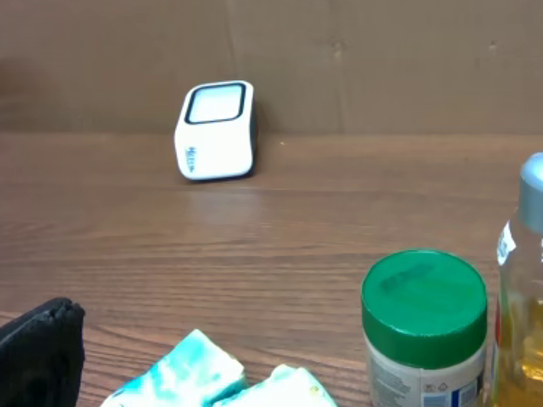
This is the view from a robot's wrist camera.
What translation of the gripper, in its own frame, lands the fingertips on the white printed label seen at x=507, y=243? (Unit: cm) The gripper should go 7.9cm to the right, 5.0cm down and 9.9cm forward.
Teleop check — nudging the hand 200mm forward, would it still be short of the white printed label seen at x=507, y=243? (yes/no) no
